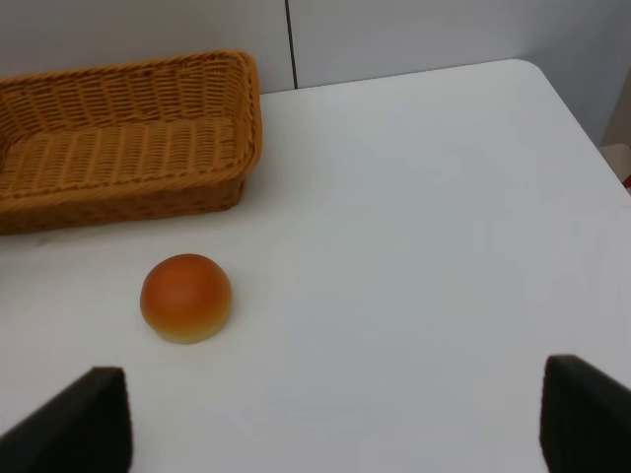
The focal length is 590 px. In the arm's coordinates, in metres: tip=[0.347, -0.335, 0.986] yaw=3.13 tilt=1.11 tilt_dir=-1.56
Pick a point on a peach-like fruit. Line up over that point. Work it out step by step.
Peach-like fruit: pixel (186, 299)
Where the gripper would land: below the picture
Gap right in the picture ≈ -0.106 m
Gap up in the picture ≈ 0.191 m
Picture right, in the arm's axes = (cos(yaw), sin(yaw)) = (cos(3.13), sin(3.13)) = (-1.000, 0.012)
Picture up, in the arm's axes = (-sin(yaw), cos(yaw)) = (-0.012, -1.000)
Move = gap right · picture right + gap up · picture up = -0.106 · (-1.000, 0.012) + 0.191 · (-0.012, -1.000) = (0.104, -0.192) m
Goal = tip + move = (0.347, -0.335) + (0.104, -0.192) = (0.451, -0.527) m
Length of the move = √(0.104² + (-0.192)²) = 0.218 m
Lined up to begin with (within 0.02 m)? 0.218 ≥ 0.02, so no
